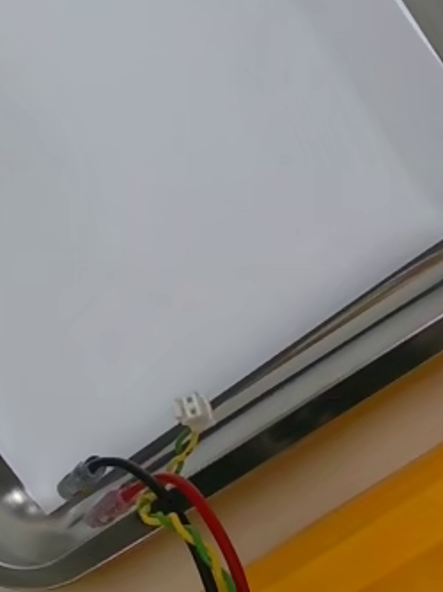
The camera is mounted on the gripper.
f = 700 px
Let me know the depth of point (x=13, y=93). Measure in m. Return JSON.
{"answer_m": 0.251}

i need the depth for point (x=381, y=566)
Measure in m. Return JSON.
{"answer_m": 0.191}

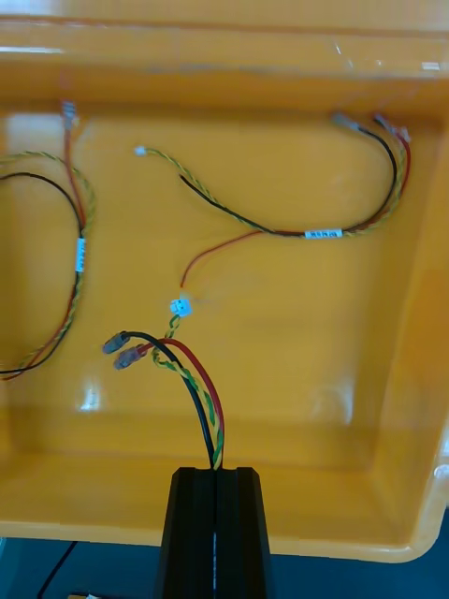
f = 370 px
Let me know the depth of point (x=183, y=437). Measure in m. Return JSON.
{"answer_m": 0.303}

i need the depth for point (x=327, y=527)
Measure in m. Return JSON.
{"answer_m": 0.264}

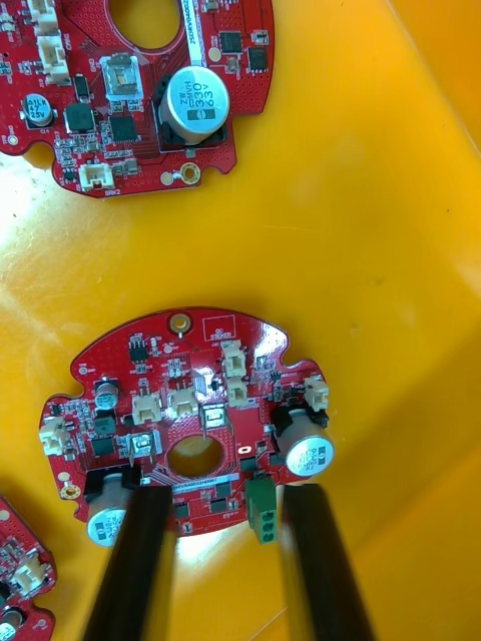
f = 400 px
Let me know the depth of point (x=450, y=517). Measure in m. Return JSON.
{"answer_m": 0.156}

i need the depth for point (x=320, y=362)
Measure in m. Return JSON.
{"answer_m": 0.142}

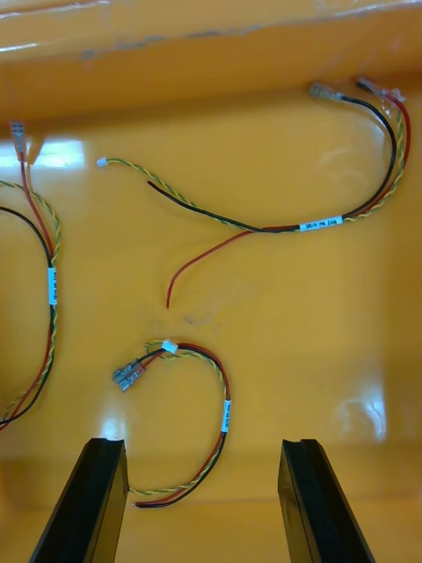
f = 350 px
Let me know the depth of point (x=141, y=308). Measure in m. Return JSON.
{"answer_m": 0.218}

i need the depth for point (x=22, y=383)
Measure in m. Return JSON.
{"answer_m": 0.234}

